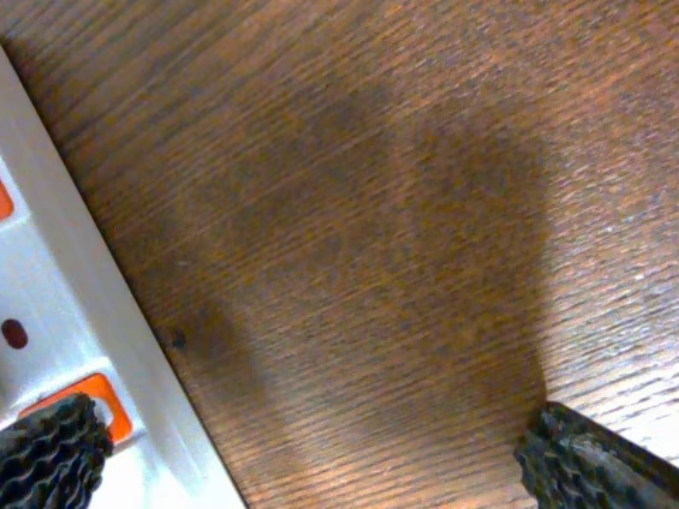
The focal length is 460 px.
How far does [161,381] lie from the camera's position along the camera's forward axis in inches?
4.31

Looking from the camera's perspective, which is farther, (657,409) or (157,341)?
(157,341)

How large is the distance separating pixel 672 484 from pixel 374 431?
59mm

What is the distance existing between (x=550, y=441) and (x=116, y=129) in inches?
4.64

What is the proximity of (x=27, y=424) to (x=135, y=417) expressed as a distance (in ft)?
0.09

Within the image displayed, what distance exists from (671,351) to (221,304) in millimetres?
96

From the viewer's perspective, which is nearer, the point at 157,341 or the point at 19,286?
the point at 19,286

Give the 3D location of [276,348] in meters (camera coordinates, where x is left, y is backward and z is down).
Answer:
(0.015, -0.110, 0.023)

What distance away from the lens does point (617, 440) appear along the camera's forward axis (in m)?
0.07

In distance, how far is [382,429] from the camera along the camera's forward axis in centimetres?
10.8

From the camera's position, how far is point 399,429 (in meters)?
0.11

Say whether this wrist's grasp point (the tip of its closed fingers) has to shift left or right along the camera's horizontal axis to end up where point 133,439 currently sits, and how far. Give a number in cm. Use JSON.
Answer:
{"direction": "left", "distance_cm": 4.1}

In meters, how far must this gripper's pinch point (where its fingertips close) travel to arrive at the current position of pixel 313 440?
0.02

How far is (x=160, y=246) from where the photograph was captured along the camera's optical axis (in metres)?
0.11

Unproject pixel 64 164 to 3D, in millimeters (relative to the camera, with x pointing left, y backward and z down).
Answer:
(70, -112, -23)

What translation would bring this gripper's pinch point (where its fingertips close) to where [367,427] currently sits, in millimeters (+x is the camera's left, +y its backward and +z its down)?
(-11, -14, 6)

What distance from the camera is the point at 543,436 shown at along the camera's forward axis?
9.3 cm

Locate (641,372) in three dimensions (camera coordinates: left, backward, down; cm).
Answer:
(-6.0, -9.4, 2.4)

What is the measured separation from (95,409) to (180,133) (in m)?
0.07

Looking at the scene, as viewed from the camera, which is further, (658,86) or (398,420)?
(398,420)

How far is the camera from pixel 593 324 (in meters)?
0.09

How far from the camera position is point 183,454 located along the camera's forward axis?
106 mm

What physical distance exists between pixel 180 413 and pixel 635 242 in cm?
10.6

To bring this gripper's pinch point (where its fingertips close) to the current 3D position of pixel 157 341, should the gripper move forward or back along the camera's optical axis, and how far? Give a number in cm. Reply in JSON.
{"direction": "forward", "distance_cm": 2.1}

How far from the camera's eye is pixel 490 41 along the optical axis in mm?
89
